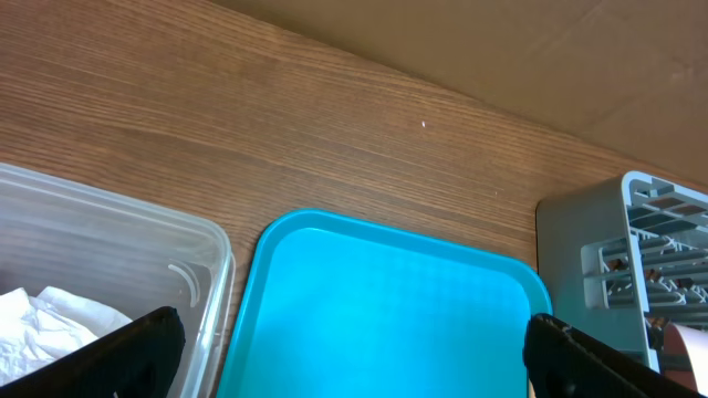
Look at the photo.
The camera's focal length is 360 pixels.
Measured from the camera, the farther of the surface at (224, 378) and the surface at (347, 339) is the surface at (347, 339).
The distance from the surface at (272, 219) to the surface at (602, 306) is 31.2 cm.
In this image, the depth of the surface at (167, 202) is roughly 30.7 cm.
In camera coordinates, the surface at (602, 306) has a depth of 32.5 cm.
Seen from the camera, the surface at (144, 107) lies at a depth of 32.7 cm.
